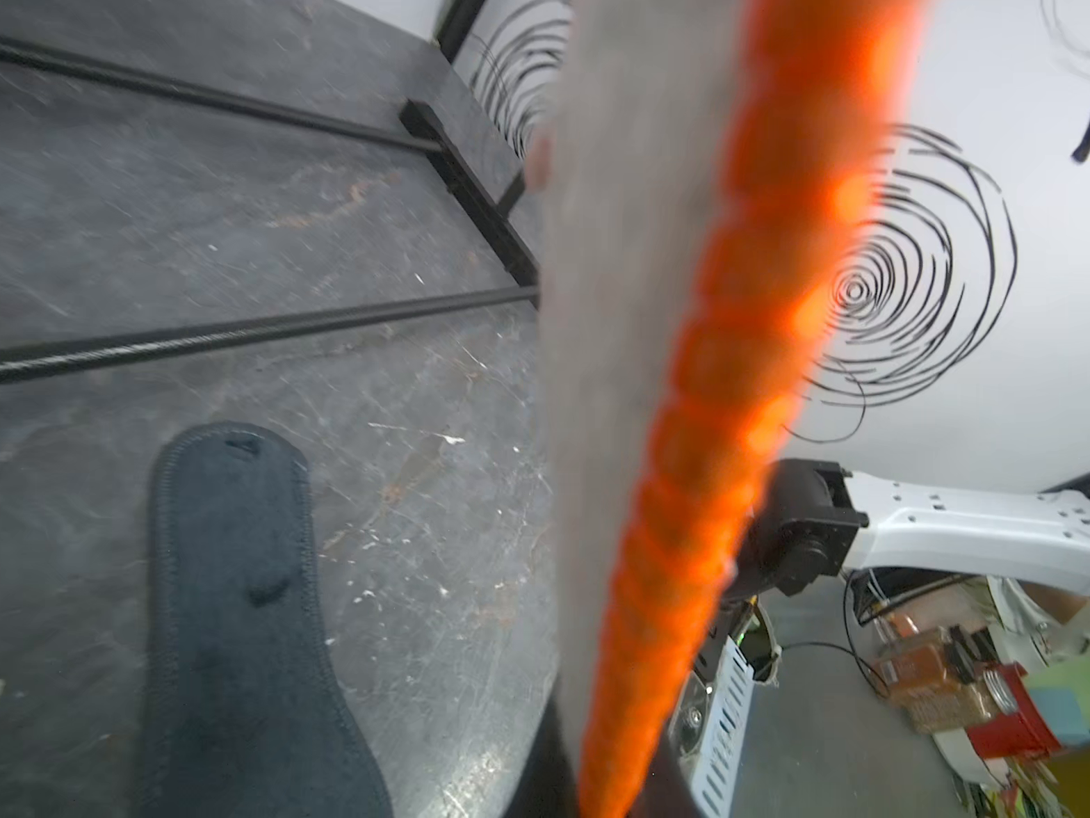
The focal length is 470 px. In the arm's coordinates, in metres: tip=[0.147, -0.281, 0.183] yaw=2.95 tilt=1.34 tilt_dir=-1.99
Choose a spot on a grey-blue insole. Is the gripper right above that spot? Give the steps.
Grey-blue insole: pixel (238, 597)
Spot straight below the gripper: (292, 782)
Offset right in the picture ≈ -0.048 m
Offset up in the picture ≈ 0.058 m
Picture right, in the arm's axes = (cos(yaw), sin(yaw)) = (cos(2.95), sin(2.95)) = (-0.982, 0.190)
Picture up, in the arm's axes = (-sin(yaw), cos(yaw)) = (-0.190, -0.982)
Move = offset right × picture right + offset up × picture up = -0.048 × (-0.982, 0.190) + 0.058 × (-0.190, -0.982) = (0.036, -0.066) m
Goal = tip + move = (0.147, -0.281) + (0.036, -0.066) = (0.183, -0.347) m
Distance to move = √(0.036² + (-0.066)²) = 0.075 m
Lined up (within 0.02 m)? 0.075 ≥ 0.02, so no
